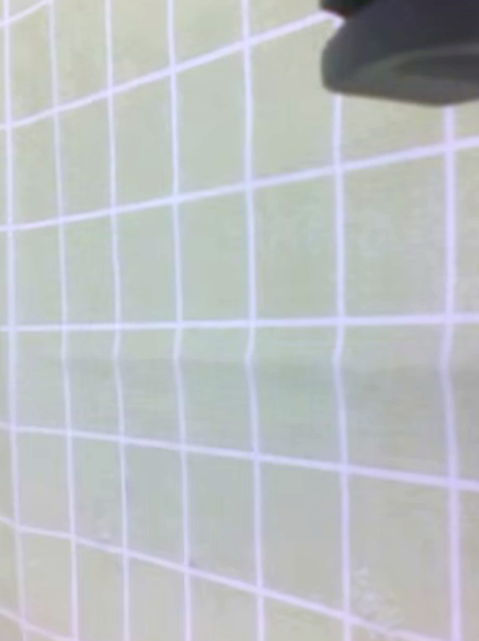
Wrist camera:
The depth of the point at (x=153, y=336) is 34.3 cm.
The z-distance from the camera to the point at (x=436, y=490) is 25.1 cm.
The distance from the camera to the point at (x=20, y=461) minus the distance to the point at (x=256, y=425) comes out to 11.4 cm.
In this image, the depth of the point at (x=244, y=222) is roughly 30.6 cm.
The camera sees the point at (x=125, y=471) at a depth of 35.7 cm.
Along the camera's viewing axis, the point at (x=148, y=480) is 34.6 cm out.
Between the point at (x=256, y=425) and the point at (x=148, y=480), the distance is 6.6 cm.
